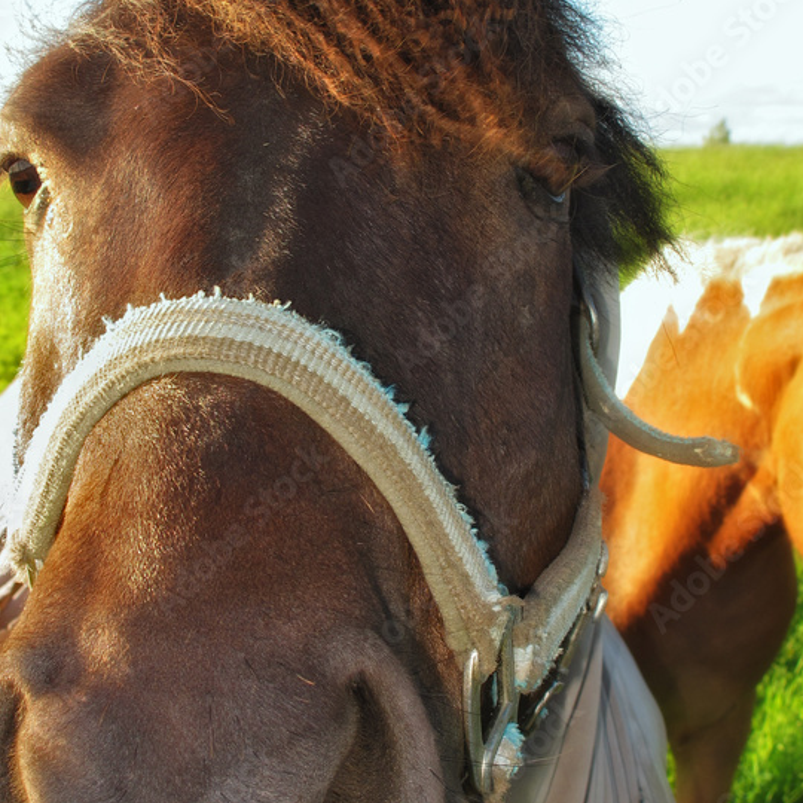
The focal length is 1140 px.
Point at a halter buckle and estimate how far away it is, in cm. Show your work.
Position in the image: (501, 707)
Opposite edges: (478, 791), (509, 607)
Size in pixels = sqrt((509 - 478)^2 + (791 - 607)^2) = 187 px
True size: about 6.5 cm
Distance from the camera = focal length * true size / size in pixels = 1140 * 6.5 / 187 = 39.6 cm
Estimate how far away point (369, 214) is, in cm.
40.6
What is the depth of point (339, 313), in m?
0.39
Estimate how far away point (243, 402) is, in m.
0.36
